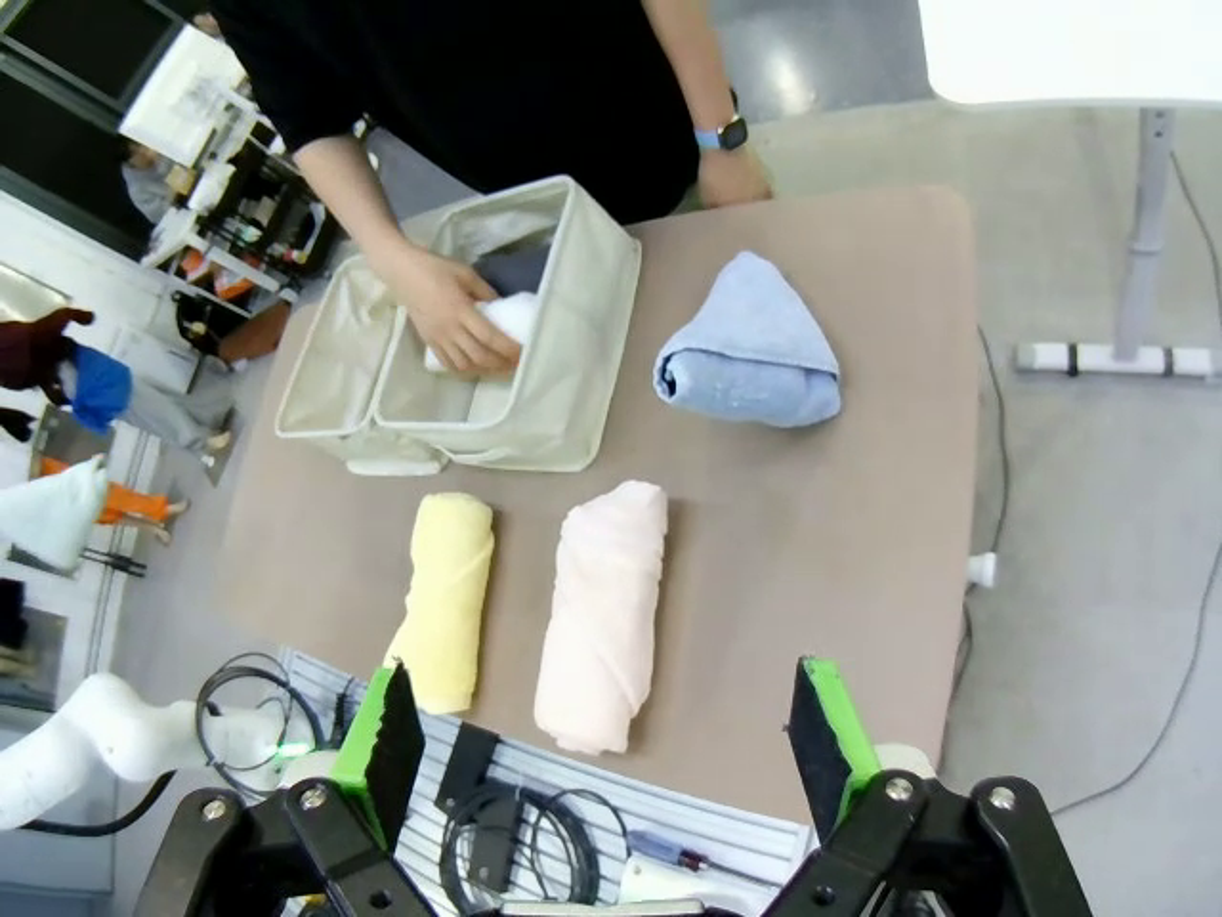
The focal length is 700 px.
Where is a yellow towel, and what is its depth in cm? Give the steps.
Pixel: (434, 640)
Opposite edges: (425, 712), (453, 494)
Span in the image = √((453 − 425)² + (712 − 494)²) = 220 px
Actual span ≈ 23.3 cm
Distance = focal length × actual span / span in the image = 700 × 23.3 / 220 = 74.1 cm
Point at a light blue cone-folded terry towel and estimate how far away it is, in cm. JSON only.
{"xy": [753, 358], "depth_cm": 50.8}
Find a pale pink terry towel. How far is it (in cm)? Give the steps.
Pixel: (596, 673)
Opposite edges: (583, 750), (624, 484)
Span in the image = √((624 − 583)² + (750 − 484)²) = 269 px
Actual span ≈ 23.4 cm
Distance = focal length × actual span / span in the image = 700 × 23.4 / 269 = 60.9 cm
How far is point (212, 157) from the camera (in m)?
3.038
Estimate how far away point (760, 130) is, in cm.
194.3
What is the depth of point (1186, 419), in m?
1.089
